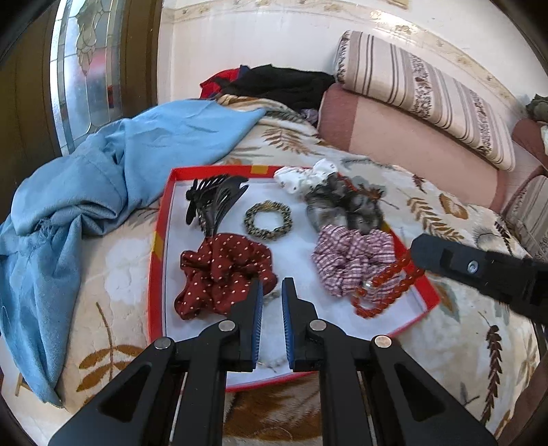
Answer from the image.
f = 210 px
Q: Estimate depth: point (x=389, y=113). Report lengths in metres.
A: About 0.481 m
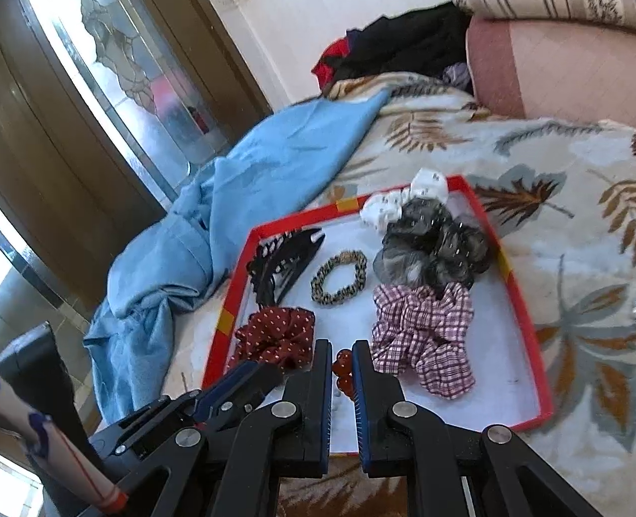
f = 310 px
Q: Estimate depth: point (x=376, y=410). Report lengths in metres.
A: About 0.076 m
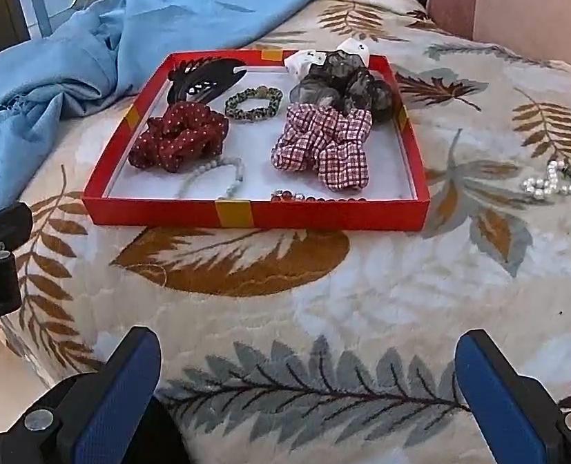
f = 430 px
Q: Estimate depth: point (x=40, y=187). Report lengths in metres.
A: About 0.361 m
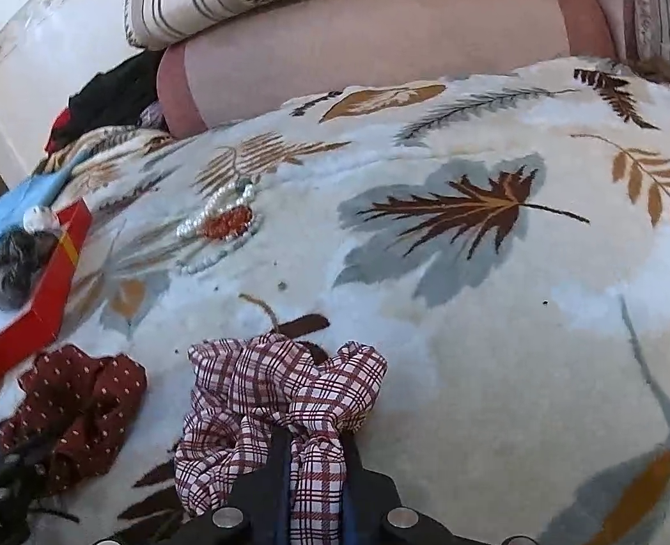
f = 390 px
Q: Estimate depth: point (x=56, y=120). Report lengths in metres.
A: About 0.846 m
